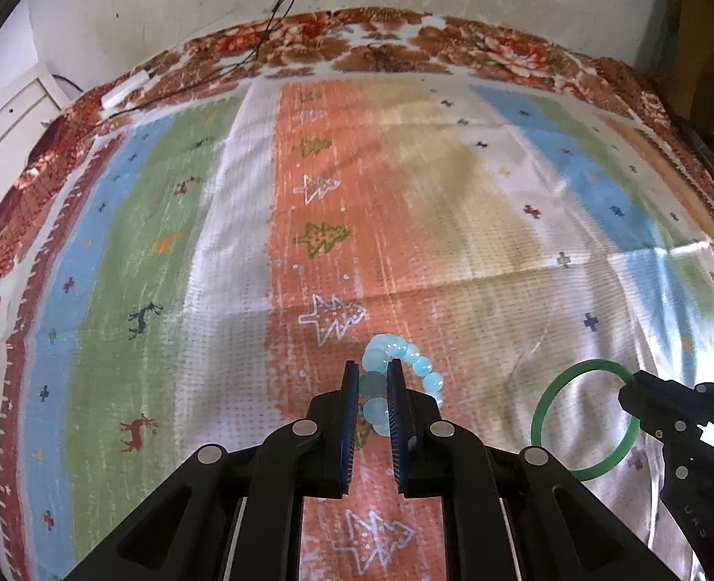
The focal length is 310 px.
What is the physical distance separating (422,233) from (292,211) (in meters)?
0.107

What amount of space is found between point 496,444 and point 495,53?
788mm

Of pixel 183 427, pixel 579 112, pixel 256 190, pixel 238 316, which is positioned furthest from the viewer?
pixel 579 112

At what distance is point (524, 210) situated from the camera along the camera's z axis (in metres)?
0.244

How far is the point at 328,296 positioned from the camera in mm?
201

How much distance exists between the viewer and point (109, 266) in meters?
0.217

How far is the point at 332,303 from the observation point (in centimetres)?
19.8

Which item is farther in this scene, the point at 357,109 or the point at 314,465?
the point at 357,109

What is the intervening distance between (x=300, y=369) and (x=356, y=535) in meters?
0.101

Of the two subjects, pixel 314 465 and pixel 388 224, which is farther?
pixel 388 224

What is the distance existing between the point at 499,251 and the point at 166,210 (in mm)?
304

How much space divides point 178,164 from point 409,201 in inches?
10.69

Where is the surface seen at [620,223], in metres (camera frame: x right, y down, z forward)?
(0.290, -0.077, 0.240)

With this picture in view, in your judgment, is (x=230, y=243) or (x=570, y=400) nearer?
(x=570, y=400)

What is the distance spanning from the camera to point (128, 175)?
298mm

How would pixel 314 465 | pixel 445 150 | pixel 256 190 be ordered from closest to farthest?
1. pixel 314 465
2. pixel 256 190
3. pixel 445 150

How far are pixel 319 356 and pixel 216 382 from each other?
0.217ft

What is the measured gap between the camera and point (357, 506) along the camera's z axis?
13.1cm

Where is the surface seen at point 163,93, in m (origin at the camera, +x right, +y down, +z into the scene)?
(-0.412, -0.414, 0.451)

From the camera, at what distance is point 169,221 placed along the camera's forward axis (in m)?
0.245

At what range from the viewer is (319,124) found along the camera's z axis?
1.060ft

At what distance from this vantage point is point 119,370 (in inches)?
6.50

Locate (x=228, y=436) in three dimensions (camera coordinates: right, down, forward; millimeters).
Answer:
(-74, 82, 149)
